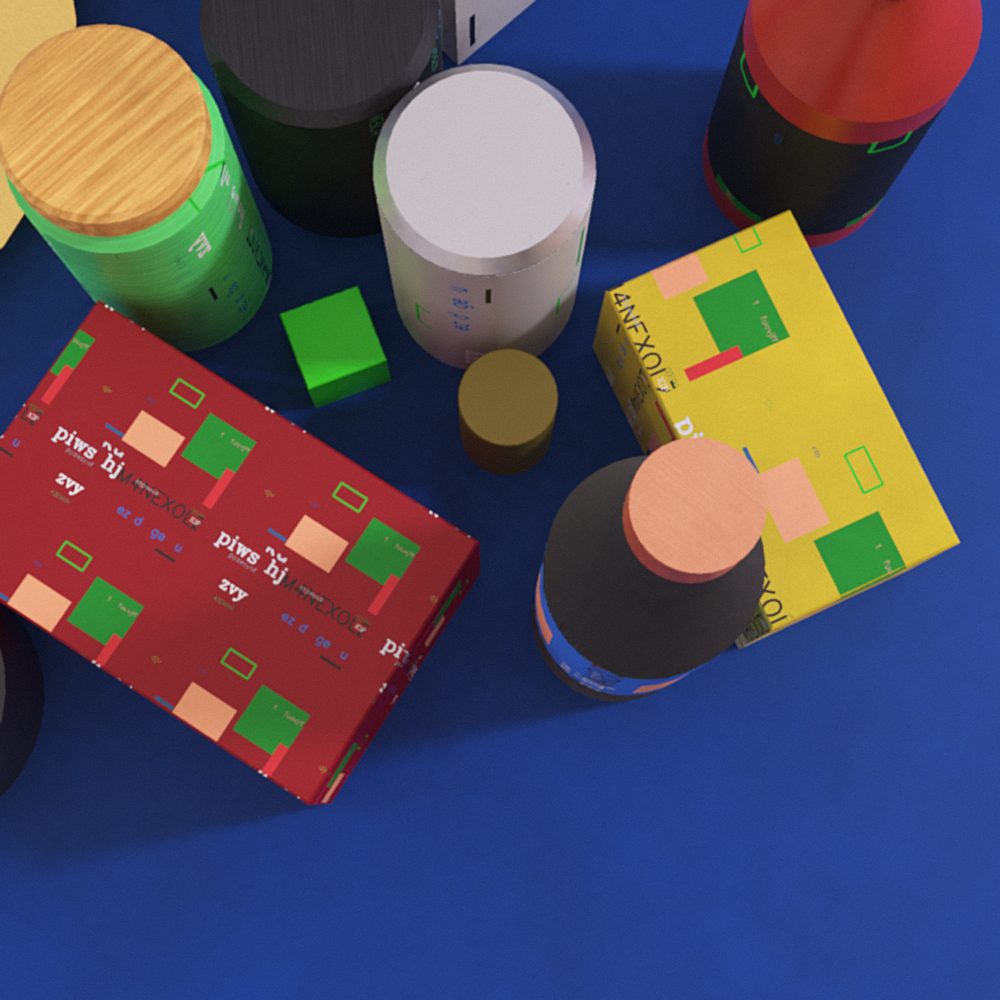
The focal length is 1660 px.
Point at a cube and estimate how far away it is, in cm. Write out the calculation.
Position in the image: (336, 346)
Opposite edges: (319, 300), (353, 393)
Span in pixels = √((353 - 319)² + (393 - 300)²) = 99 px
Physical span ≈ 3.6 cm
Depth = focal length · physical span / span in pixels = 1660 · 3.6 / 99 = 60.4 cm
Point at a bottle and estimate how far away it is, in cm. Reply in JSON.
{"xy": [651, 569], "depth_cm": 37.4}
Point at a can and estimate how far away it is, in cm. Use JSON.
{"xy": [318, 96], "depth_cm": 50.5}
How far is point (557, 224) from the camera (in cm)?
48.6
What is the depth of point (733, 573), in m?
0.418
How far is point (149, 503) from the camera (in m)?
0.517
